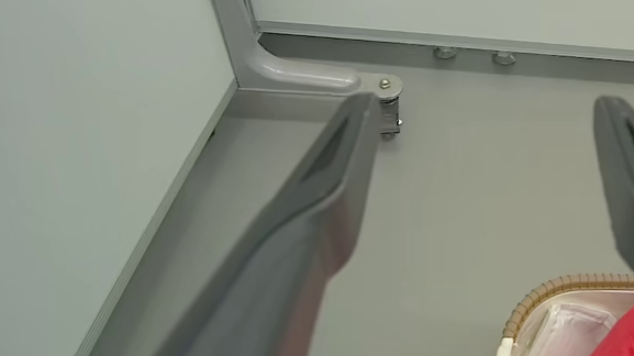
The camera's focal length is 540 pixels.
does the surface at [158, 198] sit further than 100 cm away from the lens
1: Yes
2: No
2
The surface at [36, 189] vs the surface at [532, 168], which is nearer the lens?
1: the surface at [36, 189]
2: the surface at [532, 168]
1
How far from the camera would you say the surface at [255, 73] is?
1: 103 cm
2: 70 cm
2
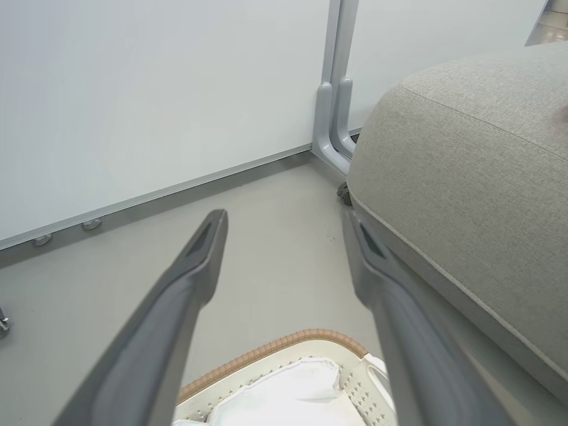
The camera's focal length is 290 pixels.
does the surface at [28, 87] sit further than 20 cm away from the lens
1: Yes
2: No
1
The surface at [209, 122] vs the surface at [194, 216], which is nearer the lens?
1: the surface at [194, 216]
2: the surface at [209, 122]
2
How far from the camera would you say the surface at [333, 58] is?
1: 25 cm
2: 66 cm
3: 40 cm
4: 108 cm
2
